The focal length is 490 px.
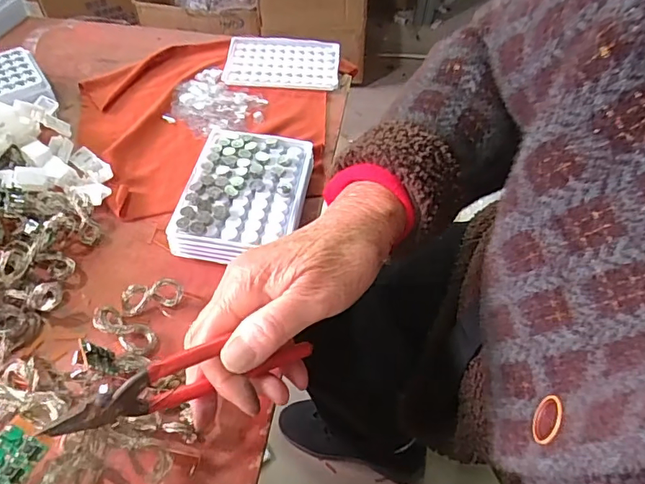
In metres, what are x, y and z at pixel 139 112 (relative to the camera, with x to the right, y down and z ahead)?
(-0.192, -0.136, 0.497)

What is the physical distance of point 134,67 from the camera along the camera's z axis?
527 mm

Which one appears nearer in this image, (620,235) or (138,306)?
(620,235)

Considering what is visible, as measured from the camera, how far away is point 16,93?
1.511 ft

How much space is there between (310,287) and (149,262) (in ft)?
0.61

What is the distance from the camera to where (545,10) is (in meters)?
0.28

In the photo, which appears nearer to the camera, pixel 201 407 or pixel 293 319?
pixel 293 319

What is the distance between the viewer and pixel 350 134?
1.33 m

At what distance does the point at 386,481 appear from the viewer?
2.587ft

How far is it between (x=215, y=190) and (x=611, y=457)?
0.31 m

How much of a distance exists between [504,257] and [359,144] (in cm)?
10.9

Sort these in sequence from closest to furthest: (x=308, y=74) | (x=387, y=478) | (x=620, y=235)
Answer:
1. (x=620, y=235)
2. (x=308, y=74)
3. (x=387, y=478)

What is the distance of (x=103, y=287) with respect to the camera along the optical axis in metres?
0.36

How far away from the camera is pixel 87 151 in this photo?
1.454 ft

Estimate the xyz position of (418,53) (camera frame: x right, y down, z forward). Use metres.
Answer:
(0.309, -0.615, 1.621)

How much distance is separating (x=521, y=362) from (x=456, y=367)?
148 mm

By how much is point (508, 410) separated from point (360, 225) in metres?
0.13

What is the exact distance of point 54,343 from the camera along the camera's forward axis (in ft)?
1.08

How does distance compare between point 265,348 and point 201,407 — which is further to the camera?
point 201,407

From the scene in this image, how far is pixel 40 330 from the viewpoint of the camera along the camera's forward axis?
13.03 inches

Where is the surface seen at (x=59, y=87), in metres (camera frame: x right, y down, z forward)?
(-0.293, -0.173, 0.522)

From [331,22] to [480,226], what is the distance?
0.96 metres

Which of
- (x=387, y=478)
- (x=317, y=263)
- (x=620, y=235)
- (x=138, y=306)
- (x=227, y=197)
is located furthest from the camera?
(x=387, y=478)
